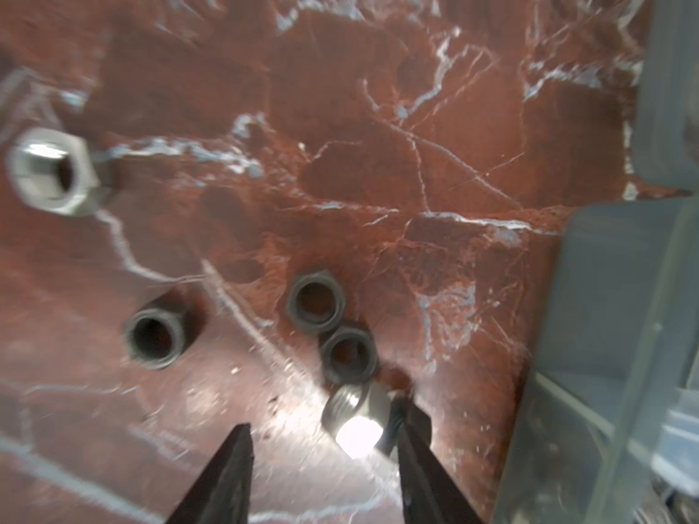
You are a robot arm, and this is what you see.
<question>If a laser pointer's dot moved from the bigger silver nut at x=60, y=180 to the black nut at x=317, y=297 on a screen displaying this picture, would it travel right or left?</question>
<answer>Right</answer>
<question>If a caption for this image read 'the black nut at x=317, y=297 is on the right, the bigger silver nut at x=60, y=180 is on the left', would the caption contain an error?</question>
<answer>No</answer>
